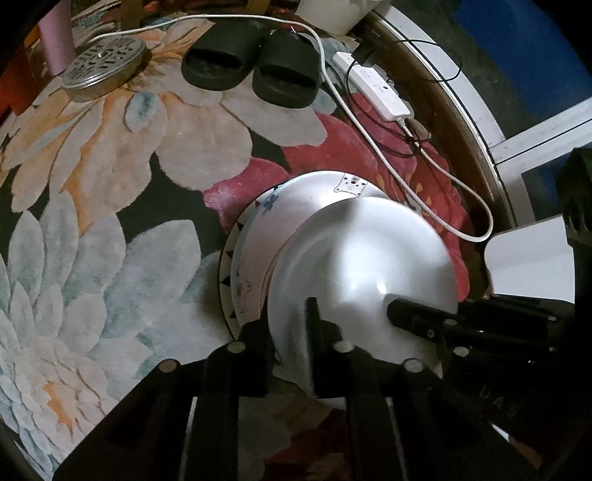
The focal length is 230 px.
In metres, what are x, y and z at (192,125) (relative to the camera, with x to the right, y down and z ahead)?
(-0.117, -0.139, 0.214)

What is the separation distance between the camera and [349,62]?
0.325 meters

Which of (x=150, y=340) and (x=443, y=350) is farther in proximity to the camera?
(x=150, y=340)

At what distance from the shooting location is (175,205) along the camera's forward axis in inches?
7.60

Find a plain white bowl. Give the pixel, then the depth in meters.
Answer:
[363, 266], 0.134 meters

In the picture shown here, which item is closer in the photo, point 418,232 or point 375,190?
point 418,232

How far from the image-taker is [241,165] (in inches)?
8.94

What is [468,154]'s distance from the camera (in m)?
0.379

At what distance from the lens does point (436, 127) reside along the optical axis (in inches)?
16.54

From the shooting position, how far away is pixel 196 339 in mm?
177

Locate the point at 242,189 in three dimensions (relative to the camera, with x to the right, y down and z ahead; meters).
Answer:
(-0.054, -0.058, 0.222)

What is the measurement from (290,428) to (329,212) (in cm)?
22.1

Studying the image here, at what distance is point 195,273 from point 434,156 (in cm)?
50.4

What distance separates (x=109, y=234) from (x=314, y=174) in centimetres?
19.9

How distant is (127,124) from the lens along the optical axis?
181mm

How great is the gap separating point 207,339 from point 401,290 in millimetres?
163

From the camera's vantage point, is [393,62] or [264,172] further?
[393,62]

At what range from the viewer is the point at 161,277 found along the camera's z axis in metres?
0.176
